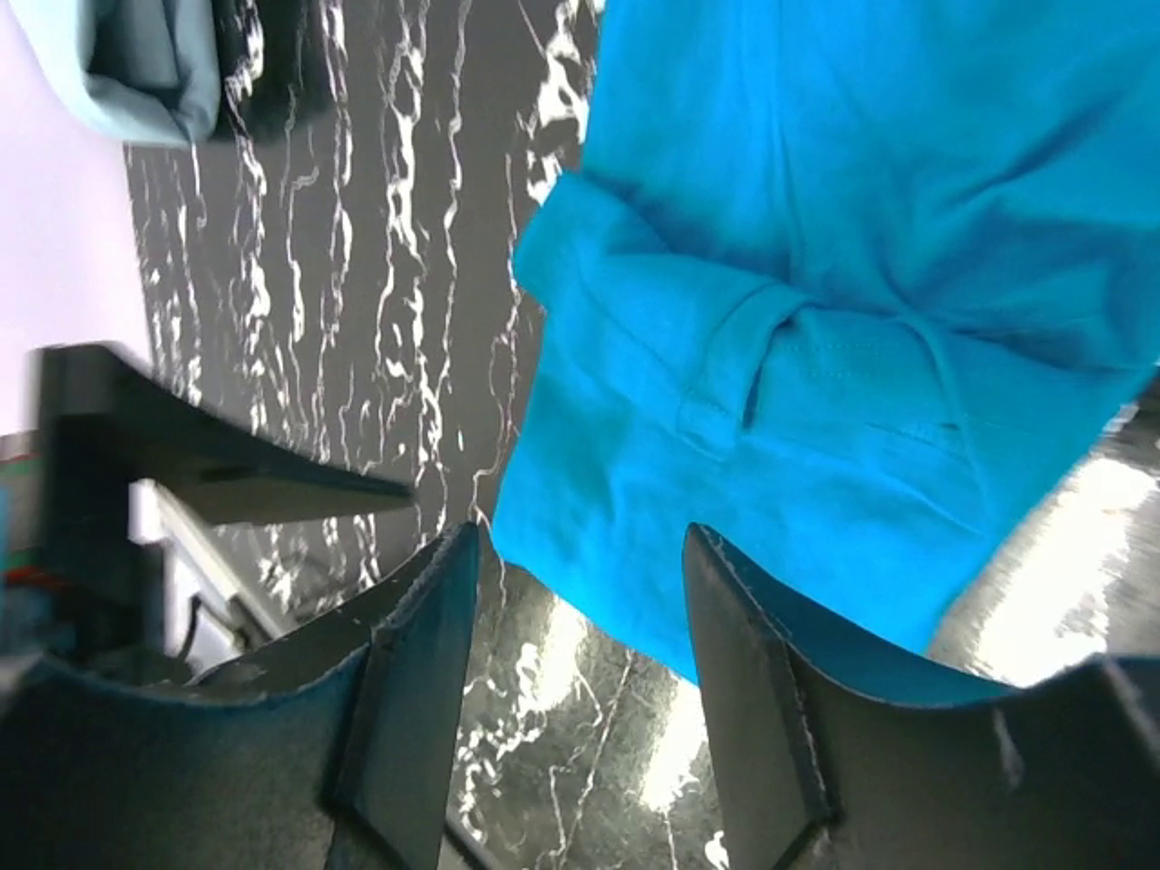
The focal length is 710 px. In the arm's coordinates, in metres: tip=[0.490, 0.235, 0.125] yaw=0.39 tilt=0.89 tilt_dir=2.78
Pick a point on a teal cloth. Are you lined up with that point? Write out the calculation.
Teal cloth: at (840, 270)
Spot straight below the gripper: (771, 444)
Offset right in the image: about 0.012 m
Offset up in the image: about 0.049 m
Image right, in the arm's axes = (cos(yaw), sin(yaw)) = (cos(0.39), sin(0.39)) = (0.925, 0.380)
Image up, in the arm's axes = (-sin(yaw), cos(yaw)) = (-0.380, 0.925)
Move = offset right * image right + offset up * image up = 0.012 * (0.925, 0.380) + 0.049 * (-0.380, 0.925) = (-0.008, 0.050) m
New position = tip + move = (0.490, 0.235) + (-0.008, 0.050) = (0.482, 0.285) m
Distance to move = sqrt((-0.008)^2 + 0.050^2) = 0.051 m
Lined up (within 0.02 m)? 0.051 >= 0.02, so no
